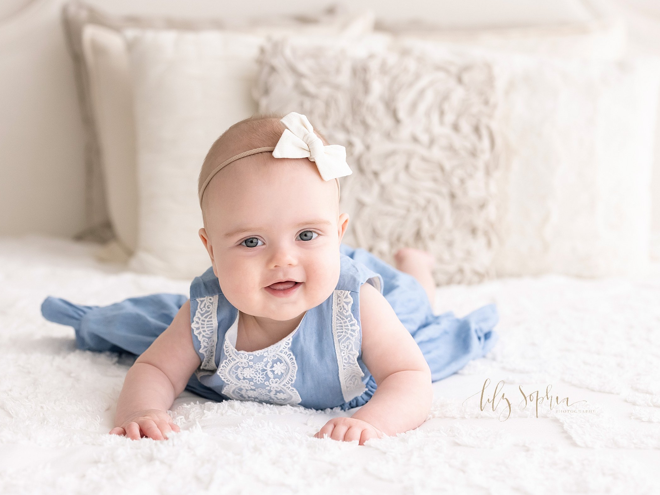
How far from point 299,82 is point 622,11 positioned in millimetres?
1491

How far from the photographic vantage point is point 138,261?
1.51 m

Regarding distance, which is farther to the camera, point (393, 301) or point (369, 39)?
point (369, 39)

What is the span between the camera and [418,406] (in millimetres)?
750

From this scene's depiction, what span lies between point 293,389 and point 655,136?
1986 mm

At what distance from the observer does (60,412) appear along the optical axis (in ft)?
2.39

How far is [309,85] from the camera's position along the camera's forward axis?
4.76 feet

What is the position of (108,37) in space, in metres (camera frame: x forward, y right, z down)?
(1.73, -0.64, -0.61)

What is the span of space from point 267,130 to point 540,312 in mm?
734

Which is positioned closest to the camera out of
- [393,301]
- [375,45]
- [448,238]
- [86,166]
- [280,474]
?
[280,474]

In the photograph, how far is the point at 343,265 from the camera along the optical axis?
0.87 metres

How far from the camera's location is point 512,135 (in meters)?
1.53

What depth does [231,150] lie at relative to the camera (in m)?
0.77

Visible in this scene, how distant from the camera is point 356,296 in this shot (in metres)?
0.84

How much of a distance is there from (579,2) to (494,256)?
1.29 m

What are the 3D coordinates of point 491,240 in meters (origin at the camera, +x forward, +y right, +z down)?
(1.49, 0.39, -0.02)

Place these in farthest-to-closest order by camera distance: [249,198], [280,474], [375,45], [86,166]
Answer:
[86,166] > [375,45] > [249,198] > [280,474]

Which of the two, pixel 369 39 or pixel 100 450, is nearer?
pixel 100 450

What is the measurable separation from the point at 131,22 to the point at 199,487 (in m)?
1.68

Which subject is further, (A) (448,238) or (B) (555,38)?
(B) (555,38)

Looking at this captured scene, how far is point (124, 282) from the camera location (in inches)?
56.1

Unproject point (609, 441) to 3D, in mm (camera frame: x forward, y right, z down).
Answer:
(645, 294, 204)

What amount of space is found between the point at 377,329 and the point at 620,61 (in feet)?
3.94
